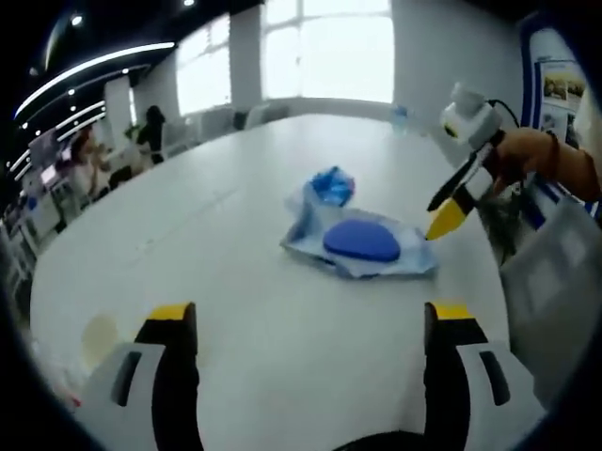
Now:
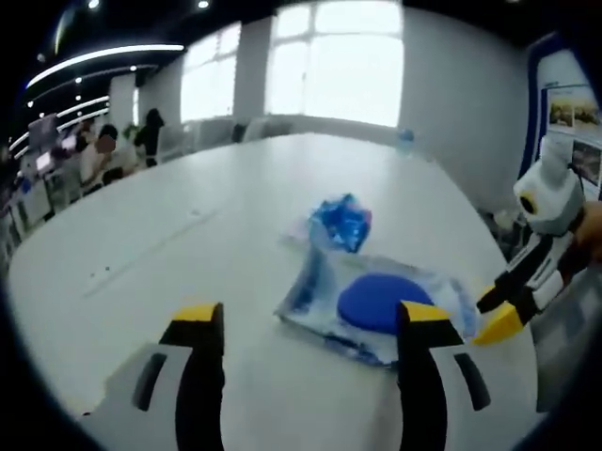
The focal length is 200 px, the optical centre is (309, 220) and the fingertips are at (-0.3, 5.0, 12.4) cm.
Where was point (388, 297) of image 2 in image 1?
[360, 234]
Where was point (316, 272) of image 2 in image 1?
[308, 218]
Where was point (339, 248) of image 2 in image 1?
[326, 204]
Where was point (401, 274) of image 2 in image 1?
[373, 221]
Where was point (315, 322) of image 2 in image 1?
[307, 249]
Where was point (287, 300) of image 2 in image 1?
[287, 235]
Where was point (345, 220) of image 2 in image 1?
[333, 186]
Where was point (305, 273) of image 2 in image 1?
[300, 218]
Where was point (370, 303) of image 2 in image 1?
[347, 238]
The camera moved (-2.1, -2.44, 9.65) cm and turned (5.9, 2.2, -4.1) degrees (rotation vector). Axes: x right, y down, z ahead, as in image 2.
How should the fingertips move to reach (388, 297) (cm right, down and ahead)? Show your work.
Match in image 1: (360, 234)
Lens distortion: too large to triangulate
Depth by eye ≈ 18.2 cm
Right of the camera ≈ 8.2 cm
Down from the camera ≈ 7.9 cm
From the fingertips = (right, down, depth) − fingertips = (8.2, 7.9, 18.2) − (-0.3, 5.0, 12.4) = (8.5, 2.9, 5.8) cm
Between the fingers? no
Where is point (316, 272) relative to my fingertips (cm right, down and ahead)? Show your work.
Match in image 1: (308, 218)
Lens distortion: small
With the camera's turn undone = (308, 218) rotated by (-5.9, -2.2, 4.1) degrees = (300, 238)
Shift in y = 238 − 272 = -34 px
Pixels from centre = 238 − 220 = 18 px
Depth = (focal length × move down − pixels from centre × move ahead) / shift = (200 × (-2.44) − 18 × 9.65) / (-34) = (-488 − 173.7) / (-34) = -661.7 / (-34) = 19.5 cm
Right of the camera = (x − centre x) × depth / focal length = (316 − 309) × 19.5 / 200 = 0.7 cm
Down from the camera = (y − centre y) × depth / focal length = (272 − 220) × 19.5 / 200 = 5.1 cm
From the fingertips = (right, down, depth) − fingertips = (0.7, 5.1, 19.5) − (-0.3, 5.0, 12.4) = (1.0, 0.1, 7.1) cm
Between the fingers? no
